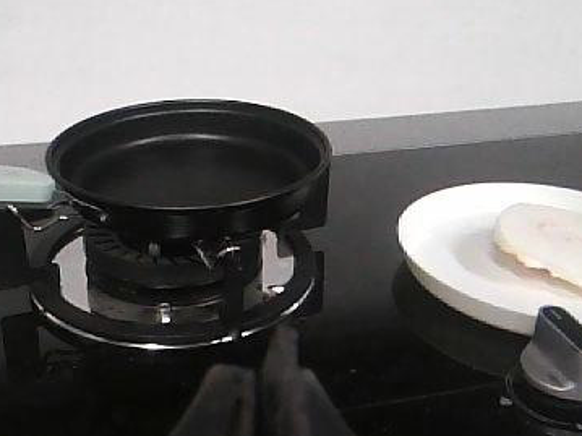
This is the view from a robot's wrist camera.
| d_depth(the point at (492, 289), the point at (302, 188)) | 0.074 m |
| line length the point at (124, 5) to the black frying pan located at (185, 167) | 0.252 m |
| the black frying pan located at (185, 167) distance from lens | 0.507 m |
| deeper of the fried egg located at (569, 247) and the point at (73, 47) | the point at (73, 47) |
| sensor-to-white plate located at (445, 250) distance | 0.532 m |
| distance the fried egg located at (569, 247) to the white plate located at (445, 250) | 0.077 m |
| depth reading for the point at (504, 341) | 0.448 m |
